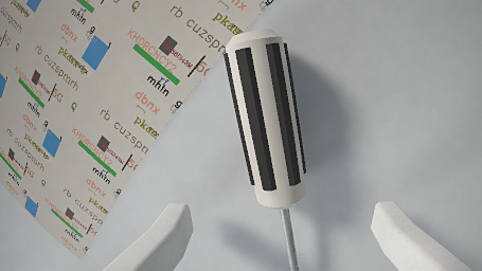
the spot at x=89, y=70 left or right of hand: left
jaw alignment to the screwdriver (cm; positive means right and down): (-1, -4)
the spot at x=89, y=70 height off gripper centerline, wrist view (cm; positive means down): -6
